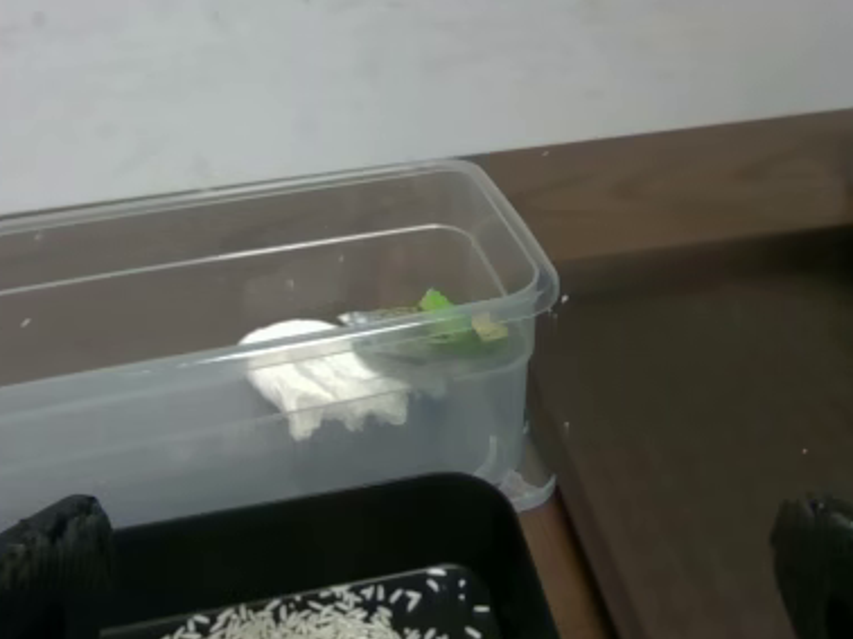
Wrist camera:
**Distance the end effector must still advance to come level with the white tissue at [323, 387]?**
I'd say 14.4 cm.

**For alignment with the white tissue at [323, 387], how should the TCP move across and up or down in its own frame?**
Aligning the claw with the white tissue at [323, 387] in the gripper's own frame takes 4.1 cm left and 7.7 cm down.

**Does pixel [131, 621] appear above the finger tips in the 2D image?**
No.

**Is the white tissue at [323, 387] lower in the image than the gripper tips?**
No.

